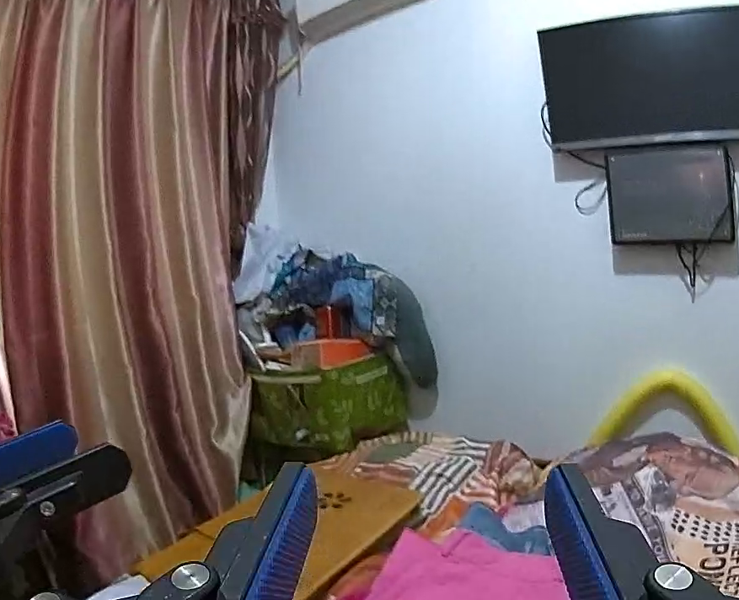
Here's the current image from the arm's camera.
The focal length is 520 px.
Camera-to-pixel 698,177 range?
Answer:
4.2 ft.
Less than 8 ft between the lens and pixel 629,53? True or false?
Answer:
True.
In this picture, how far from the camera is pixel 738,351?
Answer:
4.3 ft.
